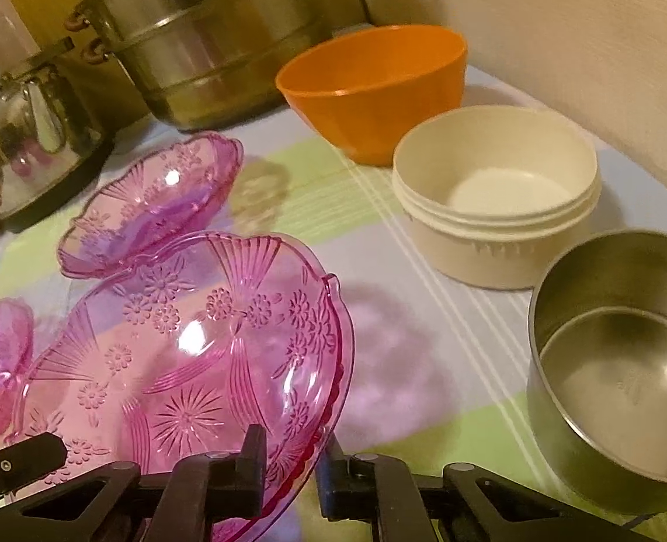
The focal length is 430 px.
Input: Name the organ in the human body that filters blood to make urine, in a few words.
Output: The kidney
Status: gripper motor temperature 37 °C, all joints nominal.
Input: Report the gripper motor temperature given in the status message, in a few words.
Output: 37 °C
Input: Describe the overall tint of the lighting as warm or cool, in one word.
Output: Warm
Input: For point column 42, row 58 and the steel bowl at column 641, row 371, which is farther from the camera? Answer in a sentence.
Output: Point column 42, row 58 is deeper.
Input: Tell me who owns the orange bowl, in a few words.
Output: Can't tell from the photo
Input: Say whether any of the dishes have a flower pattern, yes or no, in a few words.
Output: Yes, some do
